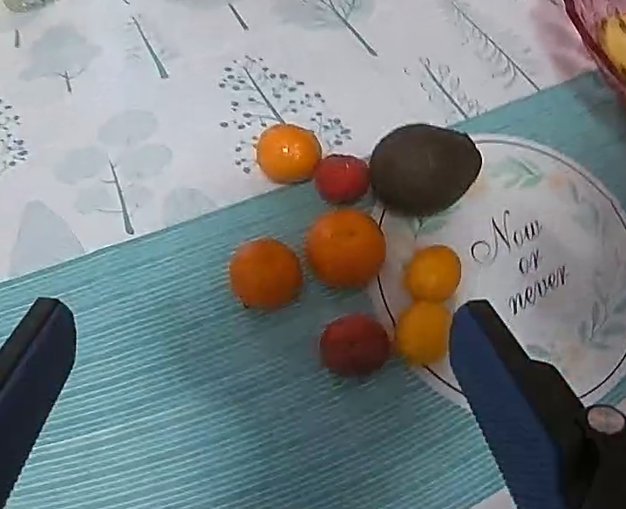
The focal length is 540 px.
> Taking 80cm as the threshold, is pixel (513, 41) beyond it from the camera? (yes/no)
no
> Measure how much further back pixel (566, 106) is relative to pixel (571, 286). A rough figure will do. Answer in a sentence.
Relative to the camera, pixel (566, 106) is deeper than pixel (571, 286) by 7cm.
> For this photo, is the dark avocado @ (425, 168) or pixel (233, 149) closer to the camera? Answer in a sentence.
In the comparison between the dark avocado @ (425, 168) and pixel (233, 149), the closer to the camera is the dark avocado @ (425, 168).
